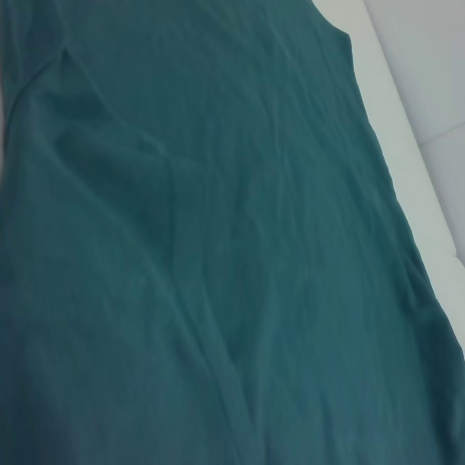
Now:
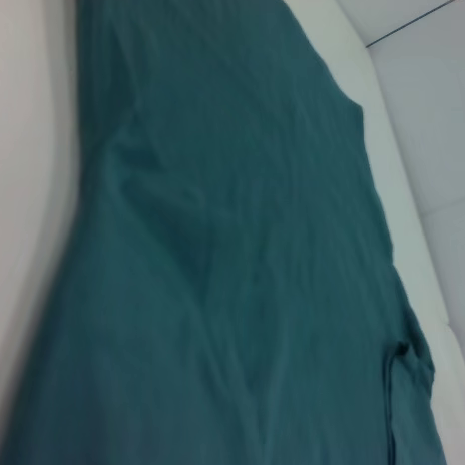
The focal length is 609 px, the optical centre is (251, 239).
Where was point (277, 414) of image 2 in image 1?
[267, 379]
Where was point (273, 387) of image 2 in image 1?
[261, 350]
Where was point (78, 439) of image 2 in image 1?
[12, 448]
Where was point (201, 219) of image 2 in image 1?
[161, 172]
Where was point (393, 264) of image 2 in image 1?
[392, 199]
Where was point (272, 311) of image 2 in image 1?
[255, 266]
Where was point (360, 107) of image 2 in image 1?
[347, 35]
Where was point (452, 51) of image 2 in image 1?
out of view
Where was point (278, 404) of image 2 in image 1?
[268, 368]
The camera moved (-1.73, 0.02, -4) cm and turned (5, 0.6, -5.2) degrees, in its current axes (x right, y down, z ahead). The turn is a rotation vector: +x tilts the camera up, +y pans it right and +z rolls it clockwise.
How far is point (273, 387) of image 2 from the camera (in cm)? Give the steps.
Match in image 1: (261, 350)
Lens distortion: small
Corrected for the turn = (261, 350) rotated by (-5, -0.6, 5.2) degrees = (242, 406)
Shift in x = 242 - 273 = -31 px
Pixels from centre = 242 - 251 = -9 px
Depth = (focal length * move right - pixels from centre * move ahead) / shift = (609 * (-1.73) - (-9) * (-4)) / (-31) = (-1053.57 - 36) / (-31) = -1089.57 / (-31) = 35.1 cm
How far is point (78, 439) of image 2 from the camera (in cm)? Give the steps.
Match in image 1: (12, 448)
Lens distortion: small
Corrected for the turn = (12, 448) rotated by (-5, -0.6, 5.2) degrees = (-25, 486)
Shift in x = -25 - 78 = -103 px
Pixels from centre = -25 - 251 = -276 px
Depth = (focal length * move right - pixels from centre * move ahead) / shift = (609 * (-1.73) - (-276) * (-4)) / (-103) = (-1053.57 - 1104) / (-103) = -2157.57 / (-103) = 20.9 cm
